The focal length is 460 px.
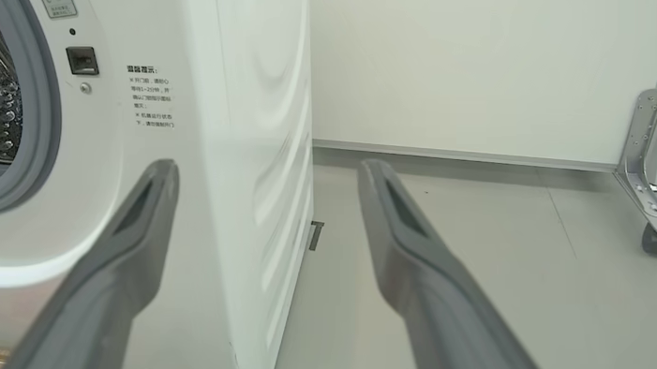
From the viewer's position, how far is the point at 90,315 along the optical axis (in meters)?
0.06

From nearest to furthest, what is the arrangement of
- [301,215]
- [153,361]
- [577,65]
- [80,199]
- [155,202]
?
[155,202] → [80,199] → [153,361] → [301,215] → [577,65]

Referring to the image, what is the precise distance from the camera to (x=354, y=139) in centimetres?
102.6

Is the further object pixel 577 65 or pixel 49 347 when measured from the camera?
pixel 577 65

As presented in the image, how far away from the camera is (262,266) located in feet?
1.71

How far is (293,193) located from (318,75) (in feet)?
1.14

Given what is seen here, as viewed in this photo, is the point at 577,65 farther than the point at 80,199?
Yes

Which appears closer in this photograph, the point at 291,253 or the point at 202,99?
the point at 202,99

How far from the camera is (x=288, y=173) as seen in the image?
62.7cm

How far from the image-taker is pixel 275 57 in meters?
0.50

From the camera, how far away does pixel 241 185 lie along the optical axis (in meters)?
0.41

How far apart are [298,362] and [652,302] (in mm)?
559

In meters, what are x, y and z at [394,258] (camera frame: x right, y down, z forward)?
(0.012, 0.014, 0.093)

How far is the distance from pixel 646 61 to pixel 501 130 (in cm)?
25.7

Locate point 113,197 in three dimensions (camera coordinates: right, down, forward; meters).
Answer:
(-0.178, 0.010, 0.354)

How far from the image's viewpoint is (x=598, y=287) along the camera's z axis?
813 millimetres

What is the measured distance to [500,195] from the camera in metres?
1.04

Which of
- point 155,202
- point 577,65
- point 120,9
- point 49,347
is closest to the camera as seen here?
point 49,347

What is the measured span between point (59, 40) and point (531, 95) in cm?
85.5

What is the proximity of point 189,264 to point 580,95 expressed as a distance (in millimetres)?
830

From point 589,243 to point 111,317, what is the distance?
3.215 ft

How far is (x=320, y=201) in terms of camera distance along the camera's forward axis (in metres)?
1.00

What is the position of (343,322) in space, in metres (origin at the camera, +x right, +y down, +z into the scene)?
(0.018, 0.213, 0.729)
